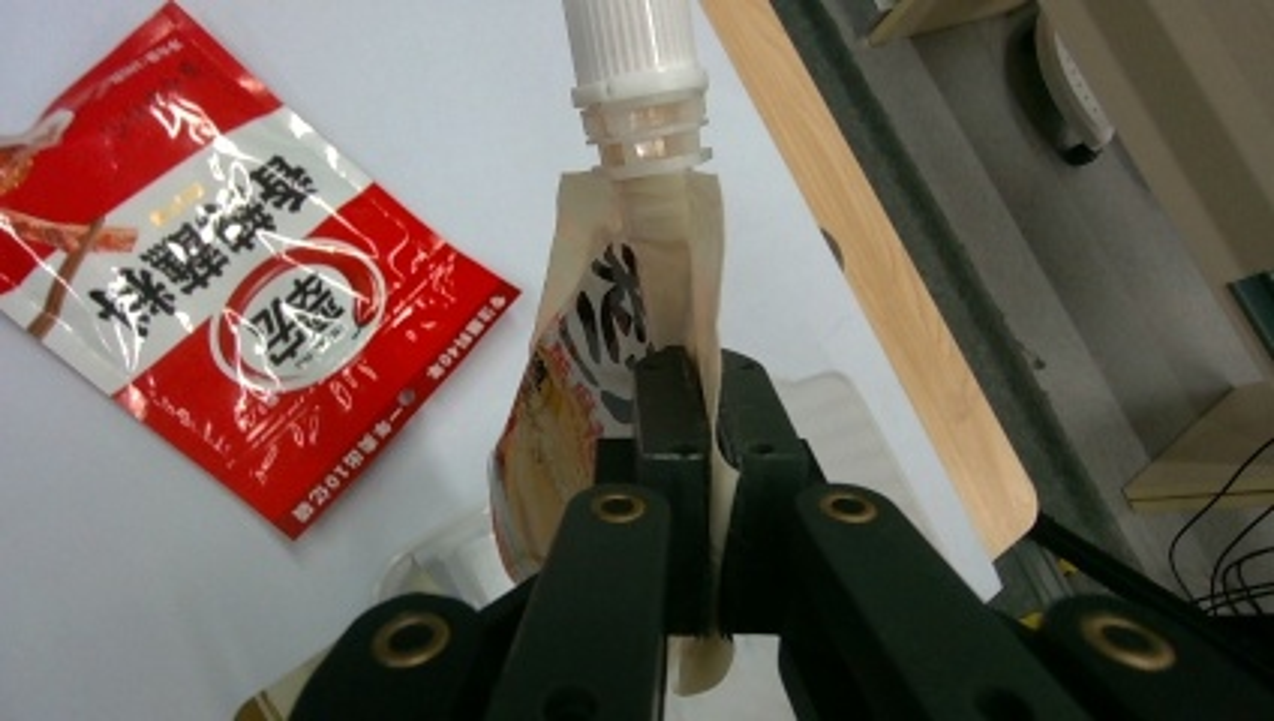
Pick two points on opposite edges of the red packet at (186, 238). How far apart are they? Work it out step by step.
True span ≈ 21.0 cm
Endpoints: (42, 118), (404, 421)
Apparent span = √((404 - 42)² + (421 - 118)²) = 472 px
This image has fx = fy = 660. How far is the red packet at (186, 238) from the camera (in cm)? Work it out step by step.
Distance = focal length · true span / apparent span = 660 · 21.0 / 472 = 29.4 cm
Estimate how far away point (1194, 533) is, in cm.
134.5
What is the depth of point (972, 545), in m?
0.428
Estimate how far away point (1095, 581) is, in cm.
124.9
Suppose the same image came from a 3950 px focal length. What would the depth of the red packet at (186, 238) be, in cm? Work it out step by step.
Distance = focal length · true span / apparent span = 3950 · 21.0 / 472 = 175.7 cm
